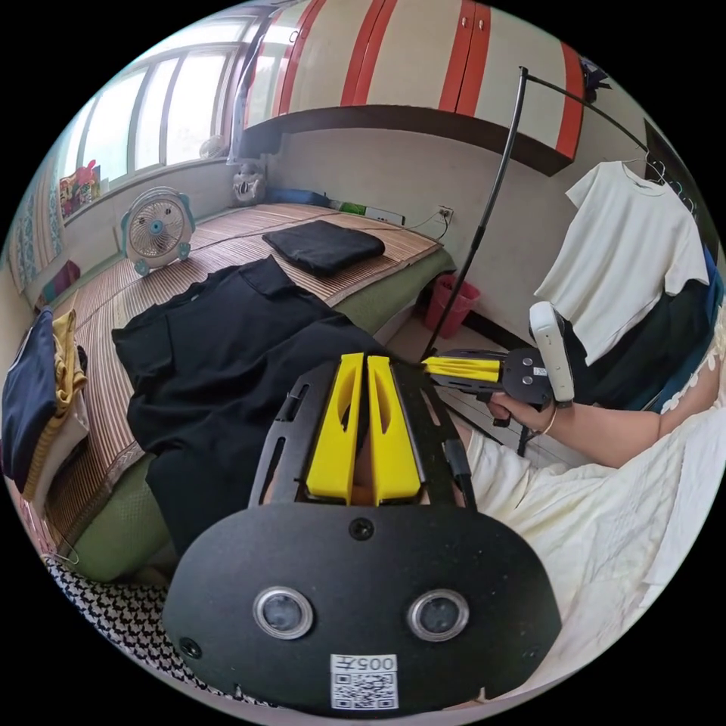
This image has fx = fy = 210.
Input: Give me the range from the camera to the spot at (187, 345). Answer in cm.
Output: The depth of the spot at (187, 345) is 38.4 cm.
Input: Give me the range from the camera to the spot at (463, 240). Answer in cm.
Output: The depth of the spot at (463, 240) is 129.3 cm.
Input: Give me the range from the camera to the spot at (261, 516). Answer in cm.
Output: The depth of the spot at (261, 516) is 4.7 cm.
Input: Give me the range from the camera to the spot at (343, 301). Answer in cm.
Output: The depth of the spot at (343, 301) is 59.5 cm.
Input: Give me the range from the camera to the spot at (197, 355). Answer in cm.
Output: The depth of the spot at (197, 355) is 37.6 cm.
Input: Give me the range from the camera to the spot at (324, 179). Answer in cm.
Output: The depth of the spot at (324, 179) is 142.5 cm.
